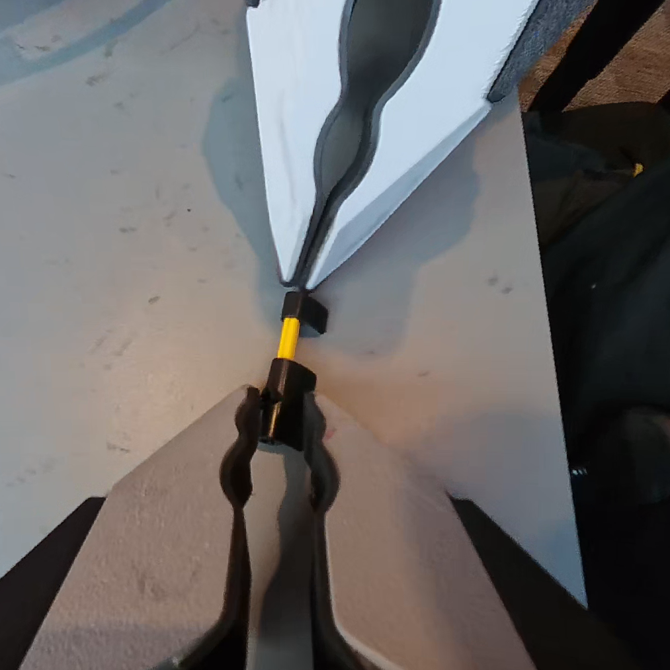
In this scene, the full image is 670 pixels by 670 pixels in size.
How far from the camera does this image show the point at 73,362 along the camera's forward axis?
0.467ft

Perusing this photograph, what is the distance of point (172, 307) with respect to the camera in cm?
15.8

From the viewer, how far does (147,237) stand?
0.164 metres

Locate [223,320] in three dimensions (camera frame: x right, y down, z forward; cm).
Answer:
(-3.4, -0.3, 16.1)

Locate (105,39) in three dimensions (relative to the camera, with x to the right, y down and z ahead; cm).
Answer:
(-7.4, -9.0, 18.6)

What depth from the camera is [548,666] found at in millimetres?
63

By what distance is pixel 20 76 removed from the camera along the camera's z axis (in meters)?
0.172

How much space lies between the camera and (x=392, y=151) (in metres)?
0.146

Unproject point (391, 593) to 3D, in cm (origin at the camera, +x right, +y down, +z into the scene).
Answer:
(0.8, 3.7, 7.2)

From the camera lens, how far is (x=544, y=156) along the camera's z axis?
355 mm

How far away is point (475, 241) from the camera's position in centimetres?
20.1

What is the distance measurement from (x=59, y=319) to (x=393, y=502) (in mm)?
109

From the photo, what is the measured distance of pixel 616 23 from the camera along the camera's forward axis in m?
0.510
